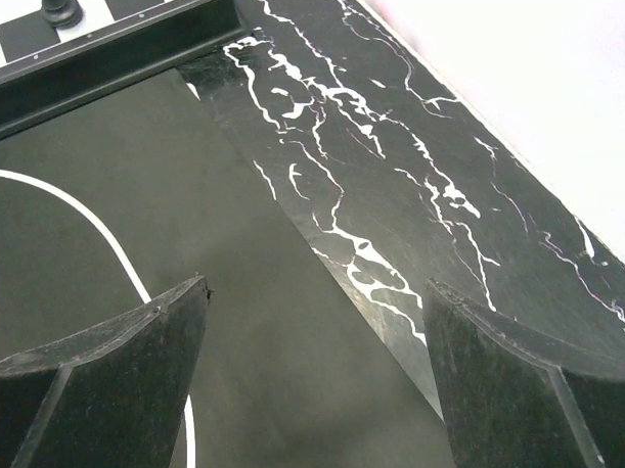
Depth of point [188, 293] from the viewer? 129 mm or so.
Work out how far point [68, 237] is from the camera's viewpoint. Roughly 248 mm.
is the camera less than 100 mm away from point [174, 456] no
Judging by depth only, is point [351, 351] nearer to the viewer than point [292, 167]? yes
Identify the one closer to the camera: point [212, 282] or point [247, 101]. Point [212, 282], I think.
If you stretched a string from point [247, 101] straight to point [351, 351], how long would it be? 182 mm or so.
